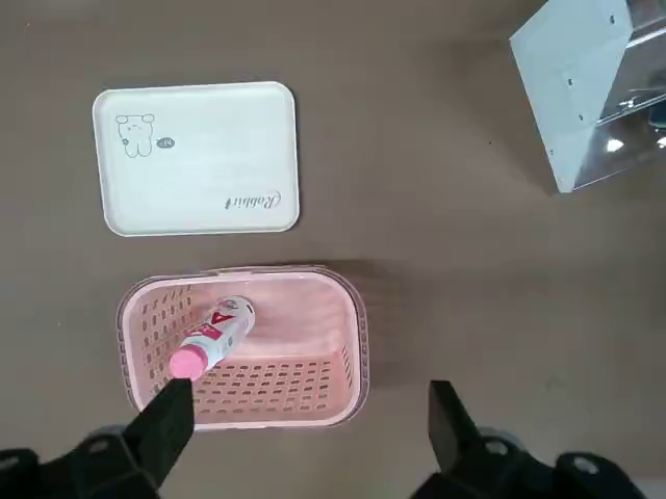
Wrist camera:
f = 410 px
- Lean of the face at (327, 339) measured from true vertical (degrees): 86
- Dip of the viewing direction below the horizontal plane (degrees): 82
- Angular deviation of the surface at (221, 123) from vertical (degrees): 89
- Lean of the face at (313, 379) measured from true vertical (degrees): 7
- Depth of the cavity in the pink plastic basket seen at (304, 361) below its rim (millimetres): 170
